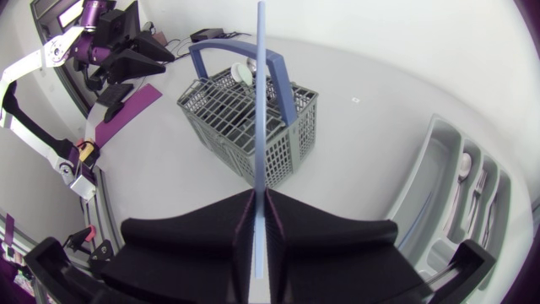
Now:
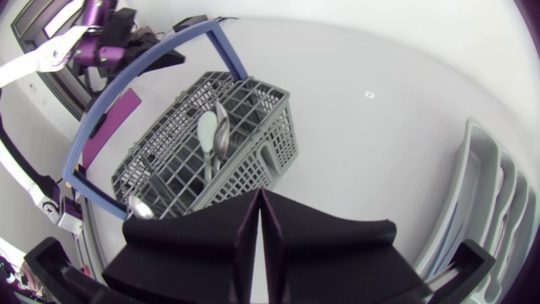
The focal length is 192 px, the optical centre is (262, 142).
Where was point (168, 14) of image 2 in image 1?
[185, 23]
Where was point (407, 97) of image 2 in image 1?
[385, 103]
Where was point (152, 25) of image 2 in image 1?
[166, 31]
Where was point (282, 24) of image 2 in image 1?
[289, 43]
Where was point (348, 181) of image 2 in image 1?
[336, 155]
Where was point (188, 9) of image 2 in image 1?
[205, 21]
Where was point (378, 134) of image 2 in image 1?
[359, 126]
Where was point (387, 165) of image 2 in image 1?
[366, 146]
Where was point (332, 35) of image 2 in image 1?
[330, 55]
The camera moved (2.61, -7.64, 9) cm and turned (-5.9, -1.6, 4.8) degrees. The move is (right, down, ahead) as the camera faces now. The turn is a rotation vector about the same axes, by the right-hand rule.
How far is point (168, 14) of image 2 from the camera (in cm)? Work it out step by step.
In image 1: (185, 23)
Lens distortion: too large to triangulate
Depth ≈ 114.1 cm
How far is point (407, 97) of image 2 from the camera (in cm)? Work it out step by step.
In image 1: (385, 103)
Lens distortion: too large to triangulate
Depth ≈ 28.6 cm
